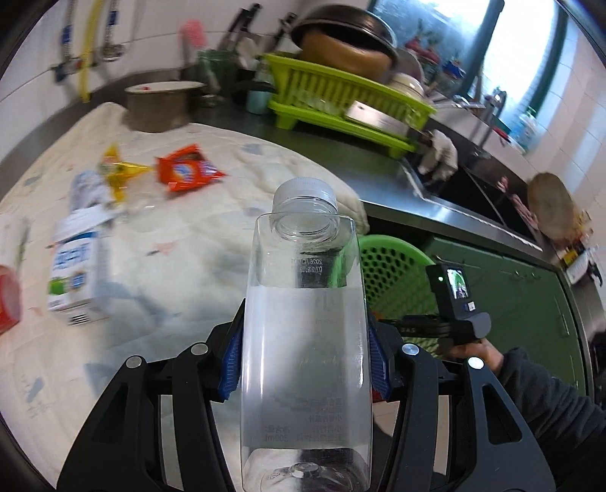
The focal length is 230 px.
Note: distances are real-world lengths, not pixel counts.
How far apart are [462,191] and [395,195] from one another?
0.473 m

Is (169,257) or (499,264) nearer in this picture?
(169,257)

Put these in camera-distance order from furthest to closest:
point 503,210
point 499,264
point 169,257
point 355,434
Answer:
point 503,210 > point 499,264 > point 169,257 > point 355,434

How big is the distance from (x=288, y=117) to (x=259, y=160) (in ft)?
0.640

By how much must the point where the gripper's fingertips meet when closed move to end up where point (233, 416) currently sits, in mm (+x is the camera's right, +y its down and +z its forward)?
(-57, 102, 12)

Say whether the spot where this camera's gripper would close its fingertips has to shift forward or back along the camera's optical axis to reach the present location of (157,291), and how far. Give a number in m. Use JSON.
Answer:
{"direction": "forward", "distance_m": 0.062}

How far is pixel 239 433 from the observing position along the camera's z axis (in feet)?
0.438

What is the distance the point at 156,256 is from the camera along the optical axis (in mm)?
216

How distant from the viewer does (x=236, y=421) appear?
140 millimetres

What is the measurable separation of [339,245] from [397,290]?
1.474 feet

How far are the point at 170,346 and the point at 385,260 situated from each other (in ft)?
1.387

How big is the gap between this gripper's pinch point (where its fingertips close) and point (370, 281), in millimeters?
423

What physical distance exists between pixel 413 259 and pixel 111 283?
1.646 ft

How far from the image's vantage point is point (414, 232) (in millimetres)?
465

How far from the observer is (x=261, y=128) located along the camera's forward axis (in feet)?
1.592

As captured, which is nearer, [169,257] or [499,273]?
[169,257]

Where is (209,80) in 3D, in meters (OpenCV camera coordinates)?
(-0.258, -0.443, 0.478)

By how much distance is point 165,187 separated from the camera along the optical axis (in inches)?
11.11

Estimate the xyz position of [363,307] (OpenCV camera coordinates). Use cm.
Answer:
(2.5, 2.6, 9.4)

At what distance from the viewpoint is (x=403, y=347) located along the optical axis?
7.5 cm

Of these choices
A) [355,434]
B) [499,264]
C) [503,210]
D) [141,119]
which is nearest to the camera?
[355,434]

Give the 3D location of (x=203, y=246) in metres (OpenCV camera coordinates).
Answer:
(-0.111, 0.003, 0.239)

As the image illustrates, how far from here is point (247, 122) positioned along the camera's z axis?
1.616ft

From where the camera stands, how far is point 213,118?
0.481 meters

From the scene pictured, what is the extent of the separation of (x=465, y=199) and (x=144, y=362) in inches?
33.81

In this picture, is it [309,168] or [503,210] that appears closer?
[309,168]

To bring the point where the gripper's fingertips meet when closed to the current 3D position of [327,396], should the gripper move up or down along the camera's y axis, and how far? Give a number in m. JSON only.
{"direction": "down", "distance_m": 0.022}
